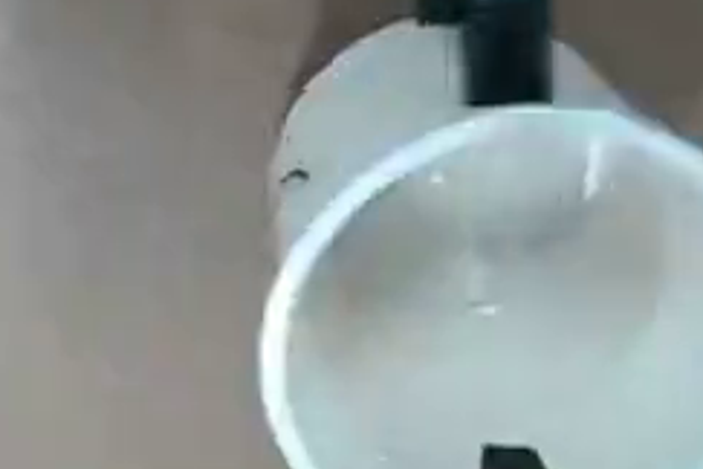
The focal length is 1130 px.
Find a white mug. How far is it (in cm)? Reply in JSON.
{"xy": [519, 264], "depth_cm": 28.5}
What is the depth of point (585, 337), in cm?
25.5
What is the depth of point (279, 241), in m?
0.21
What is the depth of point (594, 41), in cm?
26.8
